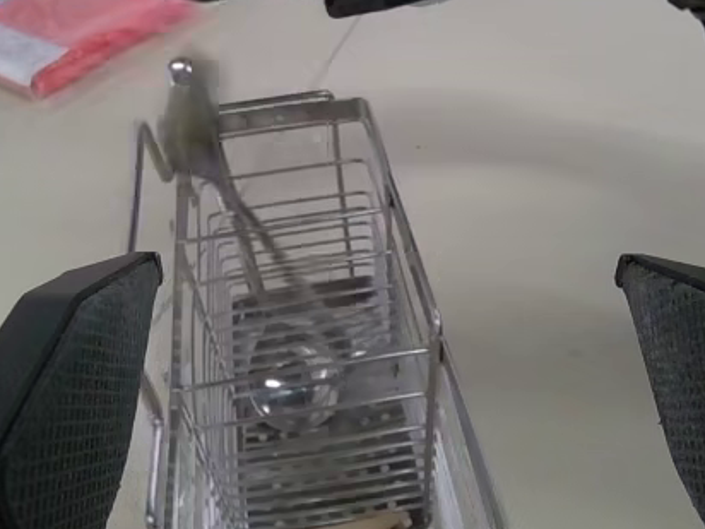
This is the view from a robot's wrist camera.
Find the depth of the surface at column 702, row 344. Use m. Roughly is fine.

It's about 0.08 meters away.

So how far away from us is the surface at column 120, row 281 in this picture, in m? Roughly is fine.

It's about 0.08 meters away.

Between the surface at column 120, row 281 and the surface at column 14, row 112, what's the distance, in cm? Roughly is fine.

Roughly 57 centimeters in a straight line.

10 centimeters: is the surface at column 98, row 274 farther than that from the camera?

no

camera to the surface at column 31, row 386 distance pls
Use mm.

Looks like 62 millimeters.

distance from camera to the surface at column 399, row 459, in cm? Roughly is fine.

It's about 30 centimeters away.

